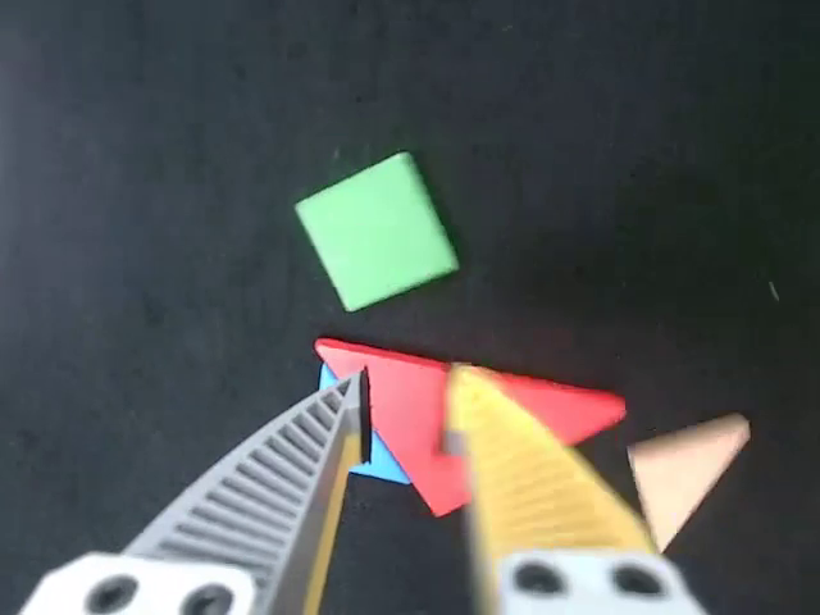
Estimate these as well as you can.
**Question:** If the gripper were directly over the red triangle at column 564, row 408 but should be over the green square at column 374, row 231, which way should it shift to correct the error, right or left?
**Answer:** Left.

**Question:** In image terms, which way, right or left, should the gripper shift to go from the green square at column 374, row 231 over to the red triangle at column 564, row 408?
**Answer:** Right.

